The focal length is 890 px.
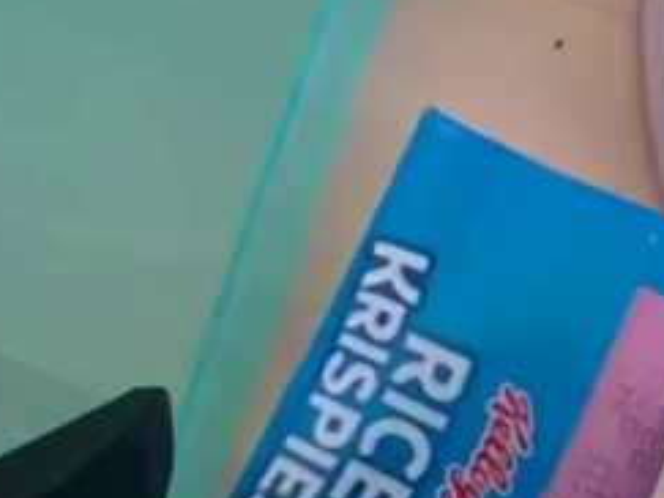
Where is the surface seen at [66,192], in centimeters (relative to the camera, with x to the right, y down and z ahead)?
(-6.8, -1.4, 23.7)

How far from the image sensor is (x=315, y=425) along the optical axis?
94mm

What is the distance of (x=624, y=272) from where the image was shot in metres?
0.097

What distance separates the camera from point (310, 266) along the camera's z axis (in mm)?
224

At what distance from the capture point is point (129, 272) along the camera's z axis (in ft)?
0.752

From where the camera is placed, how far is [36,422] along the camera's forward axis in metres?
0.222

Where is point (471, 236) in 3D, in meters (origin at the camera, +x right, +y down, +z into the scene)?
(0.016, -0.001, 0.099)

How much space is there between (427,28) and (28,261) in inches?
4.72

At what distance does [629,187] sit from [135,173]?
12.7cm

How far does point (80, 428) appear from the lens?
0.093m

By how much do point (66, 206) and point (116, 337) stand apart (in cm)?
3.8

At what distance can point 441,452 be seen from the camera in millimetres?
93

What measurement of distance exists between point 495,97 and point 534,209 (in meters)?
0.136

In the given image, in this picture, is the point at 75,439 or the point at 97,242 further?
the point at 97,242

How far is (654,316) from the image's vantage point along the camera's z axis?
0.312ft

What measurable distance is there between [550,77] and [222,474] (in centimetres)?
13.0

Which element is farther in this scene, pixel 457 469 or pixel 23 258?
pixel 23 258

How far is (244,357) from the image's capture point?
0.220m

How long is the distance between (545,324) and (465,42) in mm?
153

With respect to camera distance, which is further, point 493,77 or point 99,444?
point 493,77

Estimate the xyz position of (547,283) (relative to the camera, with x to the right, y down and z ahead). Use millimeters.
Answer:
(24, 4, 97)
